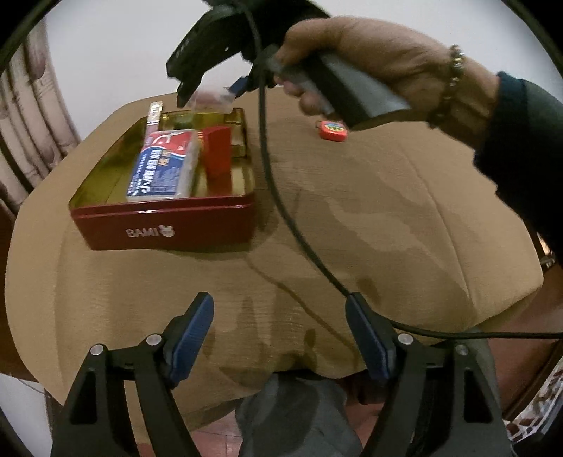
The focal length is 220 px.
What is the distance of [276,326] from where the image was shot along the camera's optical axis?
179 mm

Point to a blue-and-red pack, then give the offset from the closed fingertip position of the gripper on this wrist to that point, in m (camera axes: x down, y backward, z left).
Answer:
(164,165), offset (-0.104, -0.043, 0.109)

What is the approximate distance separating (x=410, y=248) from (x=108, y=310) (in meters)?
0.341

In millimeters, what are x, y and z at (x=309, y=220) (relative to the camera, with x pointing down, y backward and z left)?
(-21, -246, -34)

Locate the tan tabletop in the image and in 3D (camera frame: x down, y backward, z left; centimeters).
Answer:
(387, 218), at (-2.7, -25.8, -14.0)

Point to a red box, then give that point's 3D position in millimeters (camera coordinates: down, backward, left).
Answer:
[218,155], at (-95, -225, 70)

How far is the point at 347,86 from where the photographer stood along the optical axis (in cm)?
9.0

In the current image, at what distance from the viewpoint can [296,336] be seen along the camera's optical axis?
17.5 cm

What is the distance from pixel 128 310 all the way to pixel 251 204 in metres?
0.148

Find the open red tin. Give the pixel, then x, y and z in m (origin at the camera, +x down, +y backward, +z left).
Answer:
[165,225], at (-0.011, -0.155, 0.091)

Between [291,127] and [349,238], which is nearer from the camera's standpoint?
[349,238]

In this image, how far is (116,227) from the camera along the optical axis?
0.147 m

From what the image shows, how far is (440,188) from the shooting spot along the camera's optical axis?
30.9 cm

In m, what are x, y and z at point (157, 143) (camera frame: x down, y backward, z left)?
(-0.098, -0.181, 0.127)

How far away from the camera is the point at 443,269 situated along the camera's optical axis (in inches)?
8.68

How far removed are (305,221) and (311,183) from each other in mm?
66

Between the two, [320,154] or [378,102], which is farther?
[320,154]

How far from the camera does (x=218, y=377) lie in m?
0.148

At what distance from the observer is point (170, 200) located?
140 millimetres

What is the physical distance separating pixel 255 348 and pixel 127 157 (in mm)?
304

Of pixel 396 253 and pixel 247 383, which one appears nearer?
pixel 247 383
